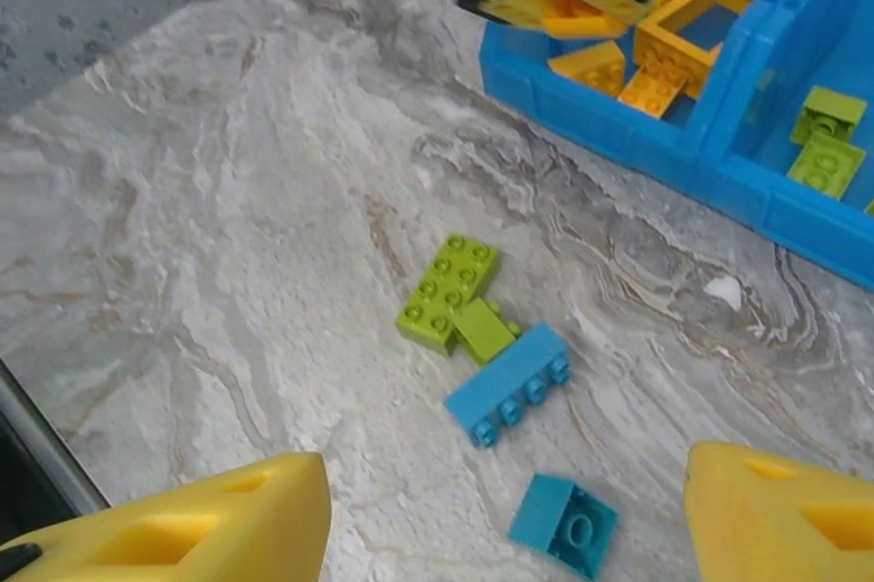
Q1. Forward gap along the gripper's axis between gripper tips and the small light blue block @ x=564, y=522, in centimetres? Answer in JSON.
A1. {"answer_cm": 11.5}

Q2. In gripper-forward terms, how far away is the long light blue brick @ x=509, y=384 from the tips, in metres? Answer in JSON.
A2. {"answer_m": 0.163}

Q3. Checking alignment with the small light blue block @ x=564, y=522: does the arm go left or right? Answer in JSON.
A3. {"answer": "right"}

